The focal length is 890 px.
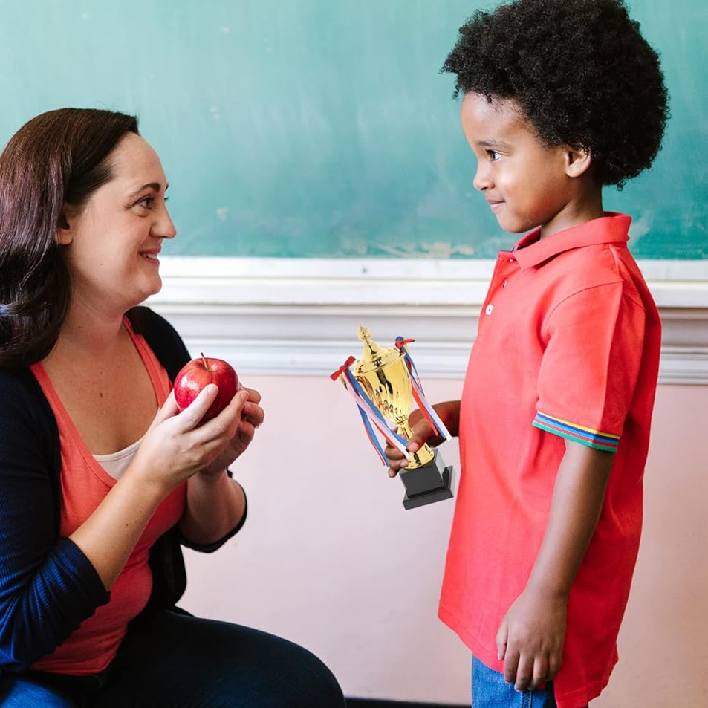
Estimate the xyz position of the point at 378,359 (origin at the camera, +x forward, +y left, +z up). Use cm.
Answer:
(109, -3, -1)

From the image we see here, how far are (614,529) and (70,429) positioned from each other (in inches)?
25.3

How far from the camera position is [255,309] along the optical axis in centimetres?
143

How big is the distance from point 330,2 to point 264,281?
0.44 meters

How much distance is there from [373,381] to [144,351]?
347 millimetres

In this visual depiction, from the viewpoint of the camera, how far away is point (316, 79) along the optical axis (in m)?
1.39

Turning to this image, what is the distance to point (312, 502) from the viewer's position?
1.53 m

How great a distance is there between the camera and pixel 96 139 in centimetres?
107

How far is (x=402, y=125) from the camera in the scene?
1387 millimetres

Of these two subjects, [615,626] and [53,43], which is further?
[53,43]

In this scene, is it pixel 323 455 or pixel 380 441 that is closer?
pixel 380 441

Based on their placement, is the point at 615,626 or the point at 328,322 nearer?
the point at 615,626

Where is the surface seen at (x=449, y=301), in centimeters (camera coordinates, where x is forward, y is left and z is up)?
(138, -15, 8)

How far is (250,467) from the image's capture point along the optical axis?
1540 mm

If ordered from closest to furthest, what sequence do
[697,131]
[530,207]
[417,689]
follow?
[530,207], [697,131], [417,689]

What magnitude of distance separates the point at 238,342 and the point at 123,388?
333 mm

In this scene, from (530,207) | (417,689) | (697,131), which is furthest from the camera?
(417,689)

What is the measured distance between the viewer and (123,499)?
995mm

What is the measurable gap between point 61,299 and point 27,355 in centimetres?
8

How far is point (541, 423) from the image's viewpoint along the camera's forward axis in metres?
0.94

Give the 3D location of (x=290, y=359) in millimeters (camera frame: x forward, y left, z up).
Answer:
(1475, 105, -9)

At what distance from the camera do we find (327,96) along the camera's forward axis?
139 cm

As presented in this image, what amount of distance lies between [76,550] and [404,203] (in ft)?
2.43
